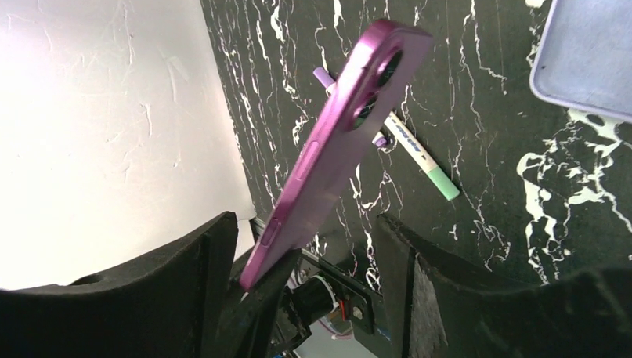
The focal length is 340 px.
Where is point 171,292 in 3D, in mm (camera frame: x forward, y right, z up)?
(83, -35, -28)

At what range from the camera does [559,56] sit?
0.197 metres

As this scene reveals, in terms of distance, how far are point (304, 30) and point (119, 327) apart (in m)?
0.389

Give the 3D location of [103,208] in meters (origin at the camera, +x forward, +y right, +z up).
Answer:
(0.609, -0.379, -0.053)

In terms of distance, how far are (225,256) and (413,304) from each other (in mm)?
73

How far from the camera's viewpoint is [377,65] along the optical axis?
0.110m

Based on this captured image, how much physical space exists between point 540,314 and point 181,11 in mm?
730

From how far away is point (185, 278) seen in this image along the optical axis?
3.60 inches

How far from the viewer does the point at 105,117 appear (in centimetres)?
59.1

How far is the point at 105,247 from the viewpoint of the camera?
0.619 meters

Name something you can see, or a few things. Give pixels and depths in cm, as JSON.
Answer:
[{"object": "phone", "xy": [342, 138], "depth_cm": 13.0}]

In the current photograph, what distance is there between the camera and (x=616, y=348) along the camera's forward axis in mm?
33

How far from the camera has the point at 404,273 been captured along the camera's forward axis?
0.318 ft

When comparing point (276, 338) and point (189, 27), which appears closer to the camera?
point (276, 338)

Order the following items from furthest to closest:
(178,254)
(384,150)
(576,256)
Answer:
(384,150), (576,256), (178,254)

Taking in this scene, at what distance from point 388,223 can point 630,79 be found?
0.164 meters

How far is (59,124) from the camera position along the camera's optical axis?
1.825 feet
